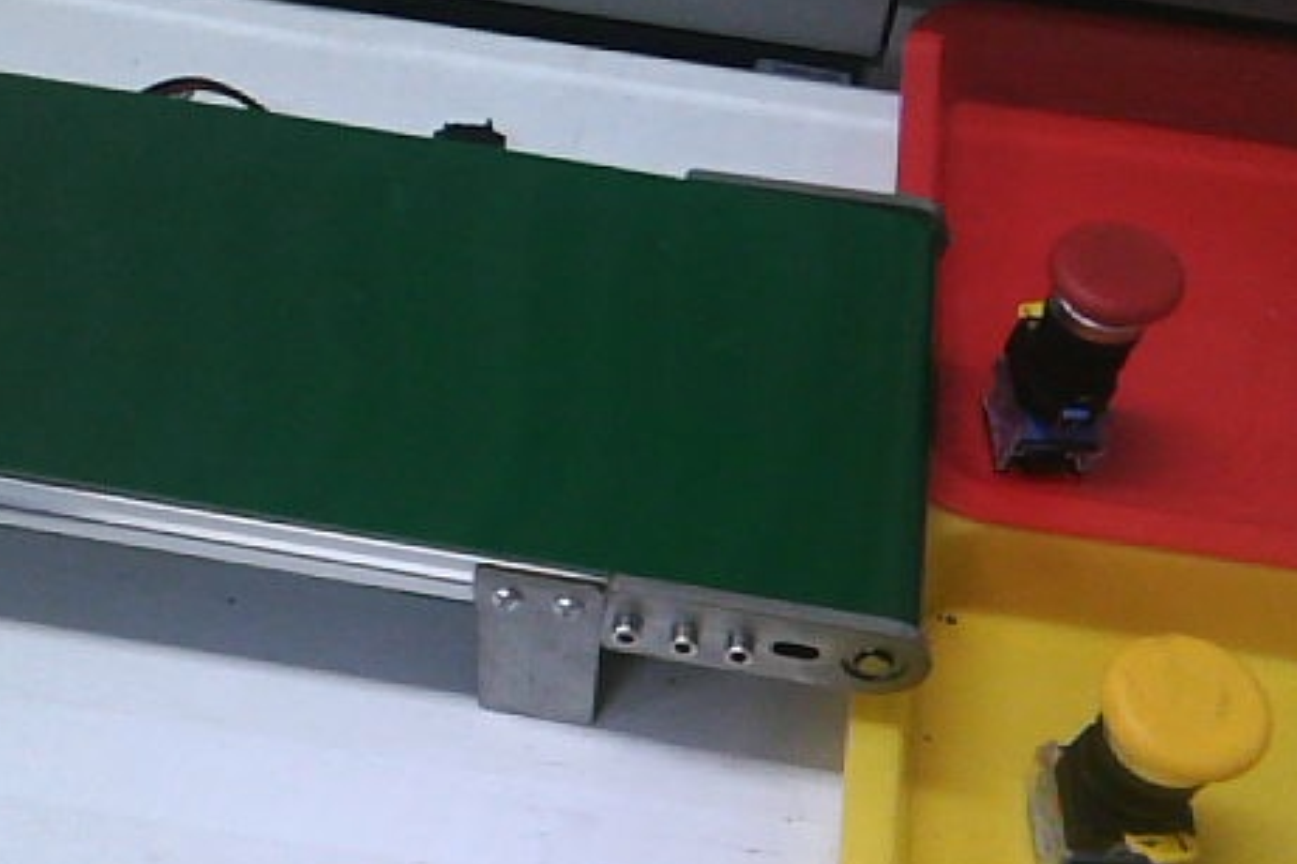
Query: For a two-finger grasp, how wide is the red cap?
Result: ~3.6 cm
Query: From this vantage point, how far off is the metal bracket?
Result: ~35.4 cm
